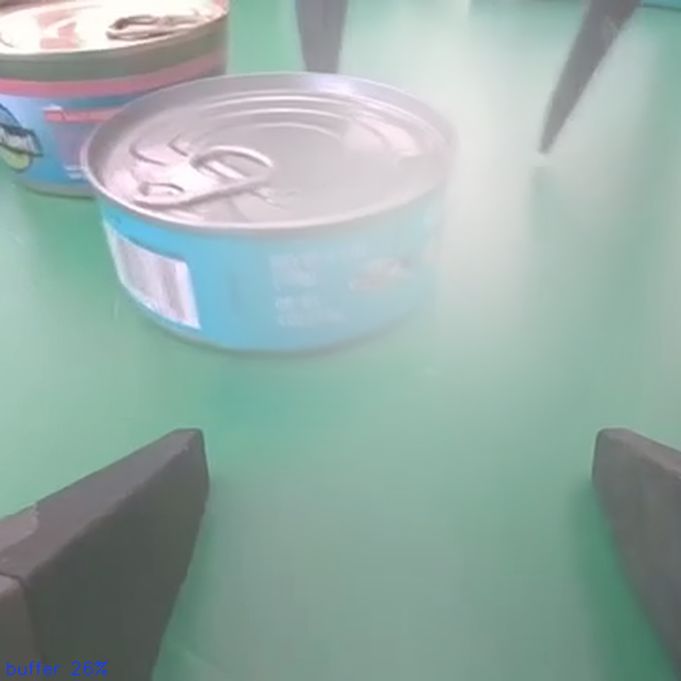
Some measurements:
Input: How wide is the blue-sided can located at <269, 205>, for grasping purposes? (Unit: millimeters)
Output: 73 millimeters
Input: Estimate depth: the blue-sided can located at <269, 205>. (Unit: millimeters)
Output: 124 millimeters
